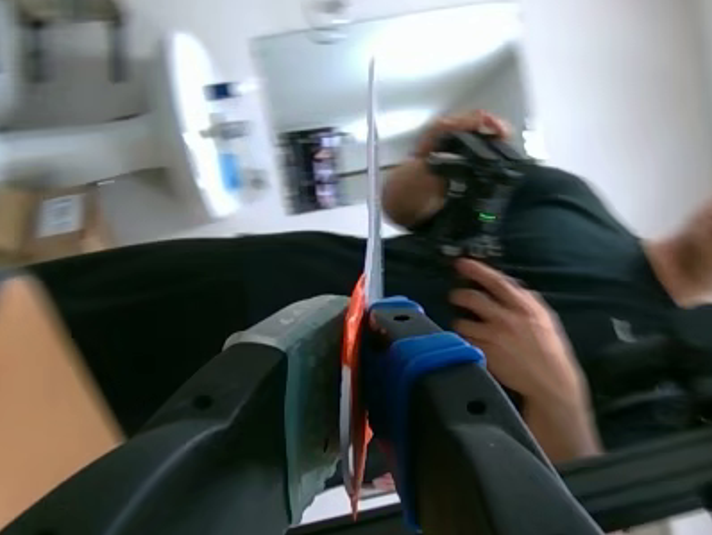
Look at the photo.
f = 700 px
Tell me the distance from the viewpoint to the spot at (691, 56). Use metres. 2.307
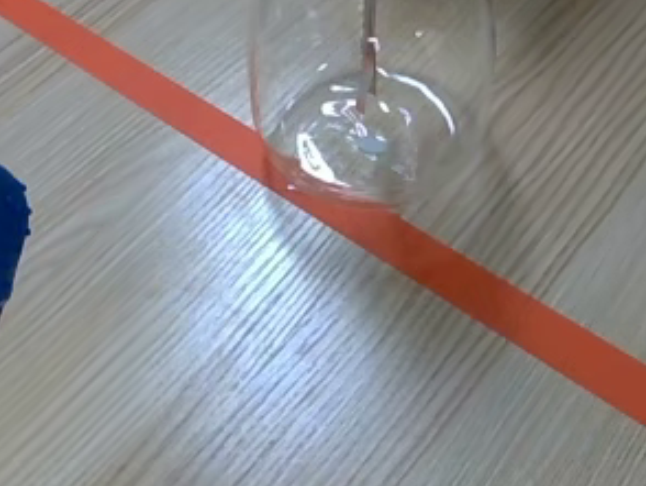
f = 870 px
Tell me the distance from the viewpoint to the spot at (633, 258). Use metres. 0.328
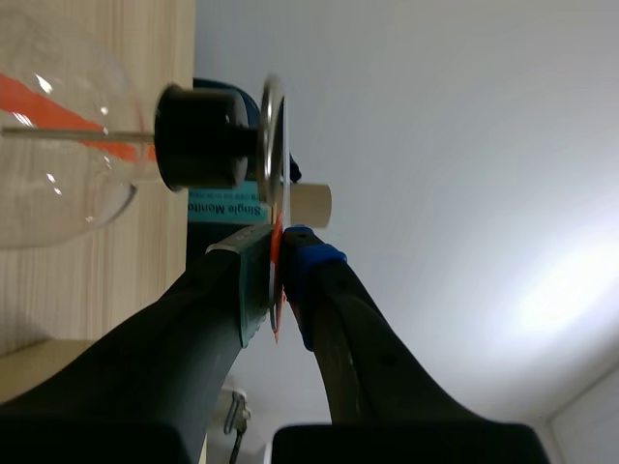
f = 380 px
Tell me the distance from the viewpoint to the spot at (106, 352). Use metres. 0.064
